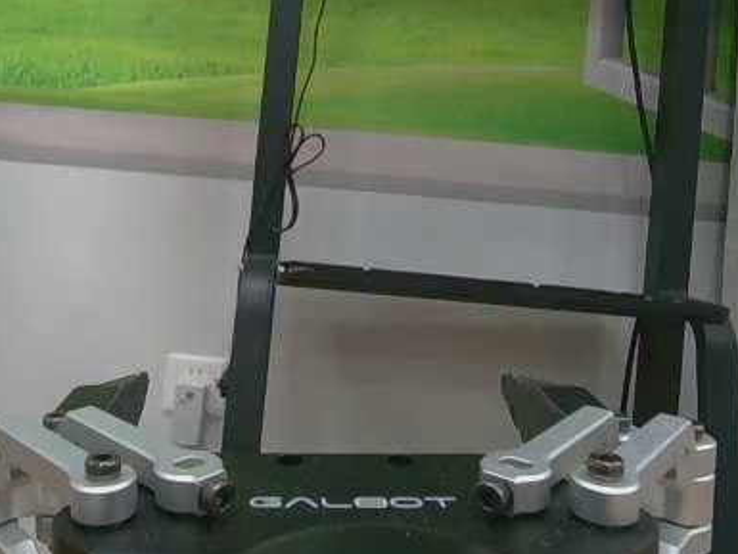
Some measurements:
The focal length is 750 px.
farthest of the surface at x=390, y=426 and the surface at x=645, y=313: surface at x=390, y=426
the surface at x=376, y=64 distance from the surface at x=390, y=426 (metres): 0.520
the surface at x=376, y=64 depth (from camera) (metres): 1.069
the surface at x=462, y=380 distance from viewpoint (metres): 1.106
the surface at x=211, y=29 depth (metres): 1.049
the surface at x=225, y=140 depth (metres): 1.061
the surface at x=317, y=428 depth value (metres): 1.096
